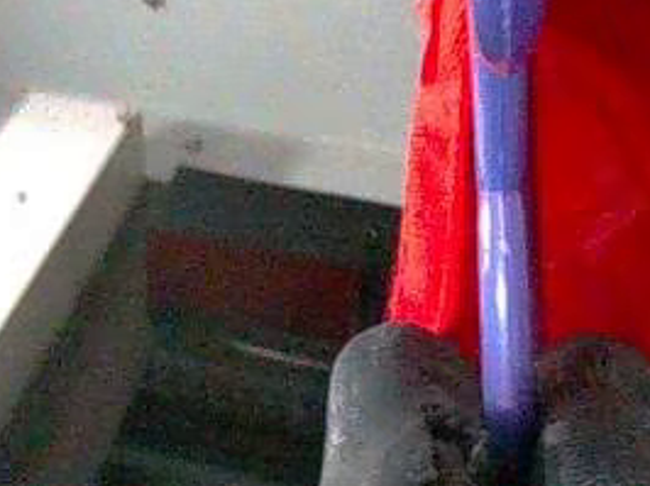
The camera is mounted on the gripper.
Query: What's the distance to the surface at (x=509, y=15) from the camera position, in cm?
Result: 8.1
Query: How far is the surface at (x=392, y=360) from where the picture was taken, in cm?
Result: 8.5
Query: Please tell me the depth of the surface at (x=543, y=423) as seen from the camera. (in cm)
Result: 7.9
